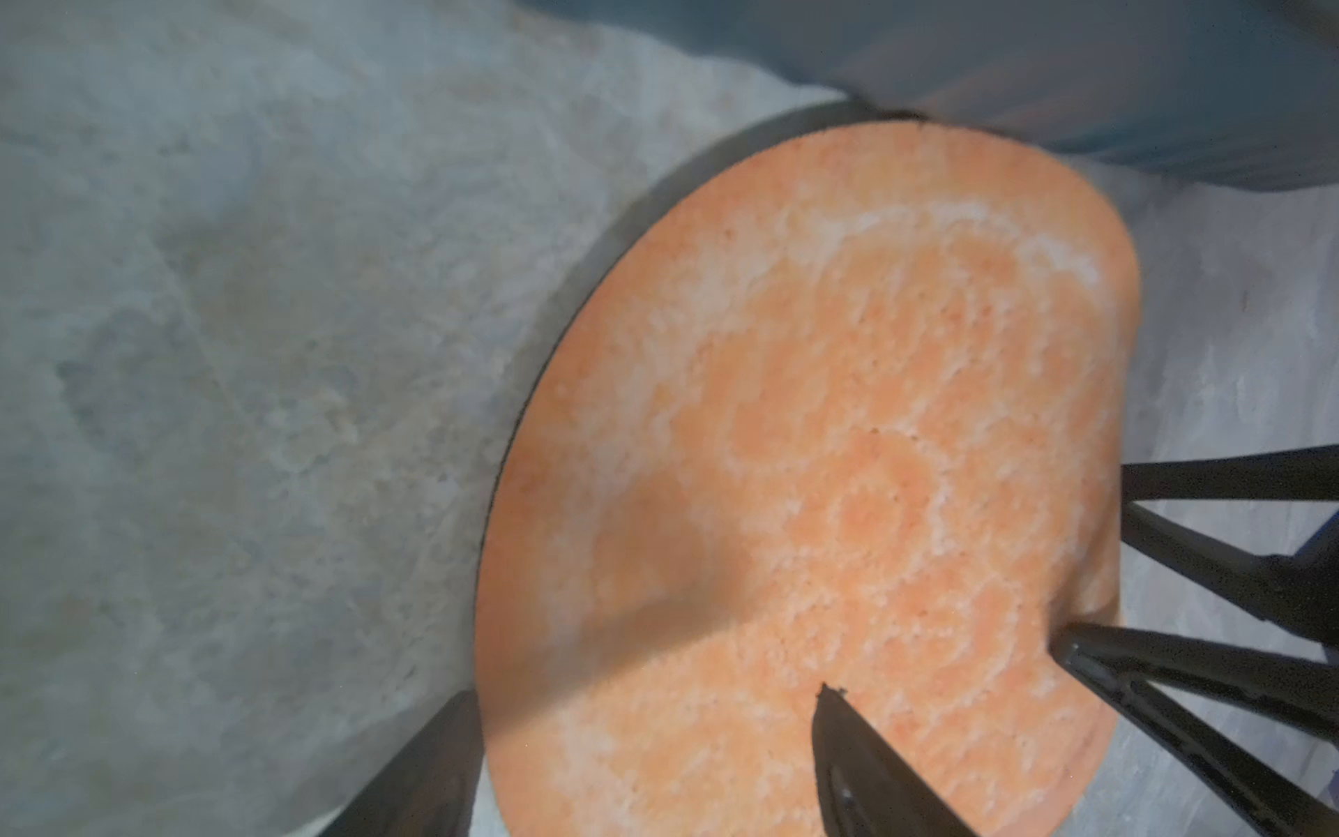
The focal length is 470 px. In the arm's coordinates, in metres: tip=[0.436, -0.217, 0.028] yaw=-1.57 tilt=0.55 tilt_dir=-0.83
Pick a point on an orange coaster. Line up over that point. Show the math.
Orange coaster: pixel (806, 489)
Where the gripper would land: (638, 667)
Error right in the image: about 0.042 m
Error up in the image: about 0.034 m
Image right, in the arm's axes = (cos(yaw), sin(yaw)) = (cos(-1.57), sin(-1.57)) = (0.001, -1.000)
Image up, in the arm's axes = (-sin(yaw), cos(yaw)) = (1.000, 0.001)
Move = error right * image right + error up * image up = 0.042 * (0.001, -1.000) + 0.034 * (1.000, 0.001) = (0.034, -0.042) m
Goal = tip + move = (0.436, -0.217) + (0.034, -0.042) = (0.470, -0.259) m
Distance to move = sqrt(0.034^2 + (-0.042)^2) = 0.054 m
Lined up to begin with (within 0.02 m)? 0.054 >= 0.02, so no
